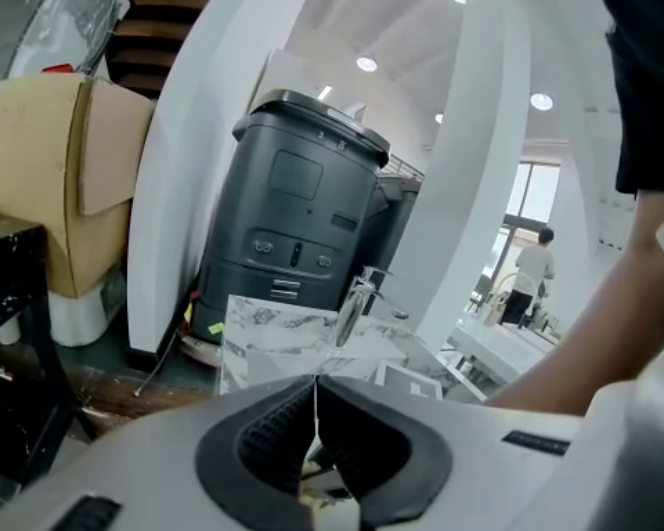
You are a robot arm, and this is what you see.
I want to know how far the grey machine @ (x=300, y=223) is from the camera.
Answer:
68.0 centimeters
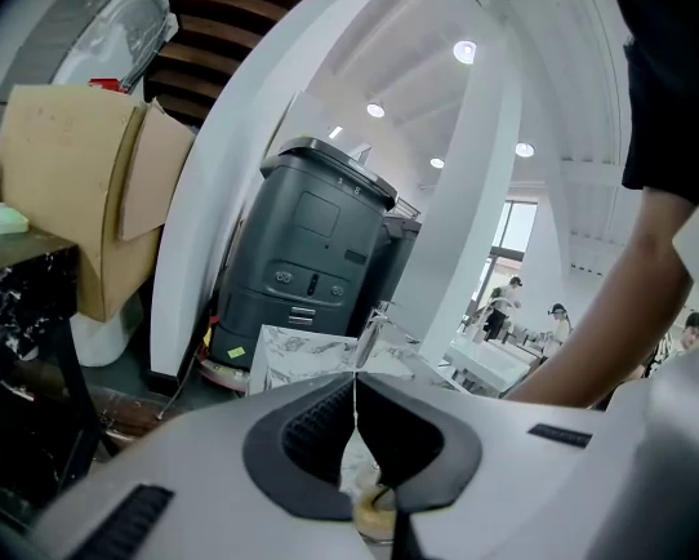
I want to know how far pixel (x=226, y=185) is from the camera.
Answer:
60.4 centimeters
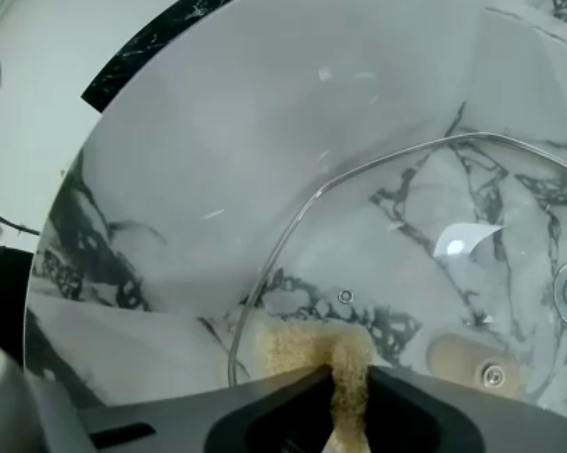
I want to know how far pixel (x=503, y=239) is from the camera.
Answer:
11.1 centimeters
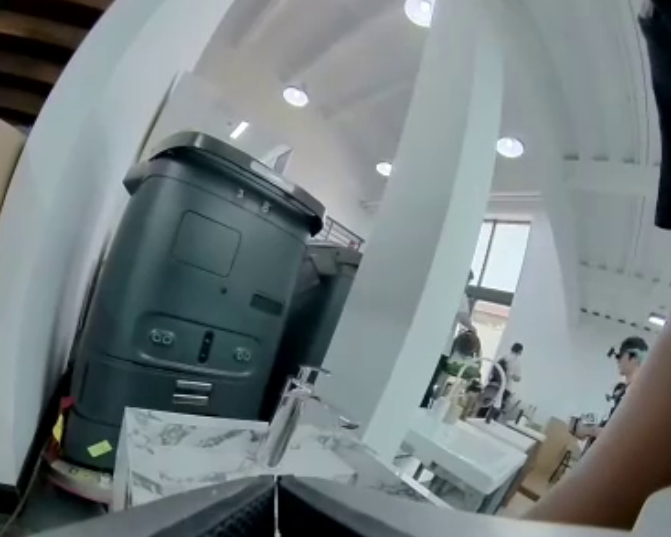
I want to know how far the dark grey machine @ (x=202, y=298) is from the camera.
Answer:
62.0 centimeters
